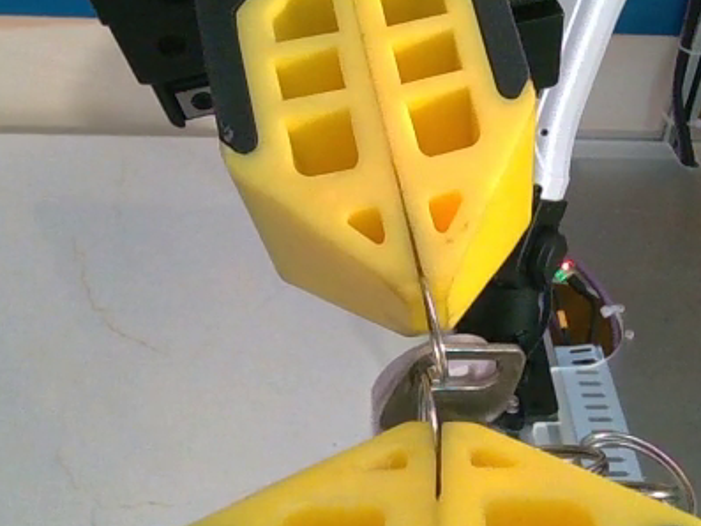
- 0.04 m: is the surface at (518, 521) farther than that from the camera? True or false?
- True
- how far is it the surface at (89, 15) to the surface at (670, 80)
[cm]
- 64.0 cm
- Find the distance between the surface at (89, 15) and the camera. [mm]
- 745 mm
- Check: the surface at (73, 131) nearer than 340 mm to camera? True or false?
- False
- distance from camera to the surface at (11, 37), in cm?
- 76.7 cm
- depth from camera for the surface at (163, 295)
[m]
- 0.611 m
